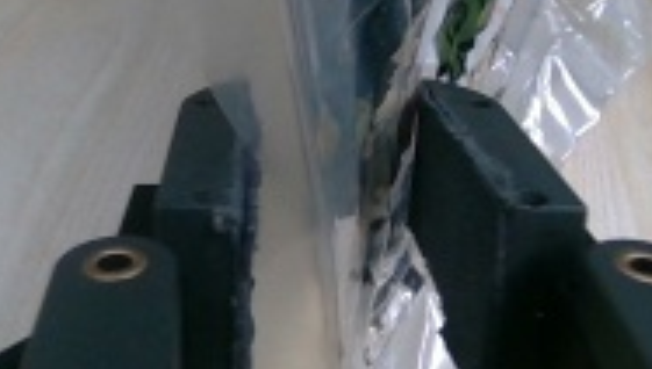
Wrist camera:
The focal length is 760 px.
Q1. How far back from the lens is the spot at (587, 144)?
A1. Its depth is about 23.0 cm.

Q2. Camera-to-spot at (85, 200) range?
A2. 18.1 cm from the camera.

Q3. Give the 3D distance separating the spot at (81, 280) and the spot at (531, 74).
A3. About 19.6 cm.

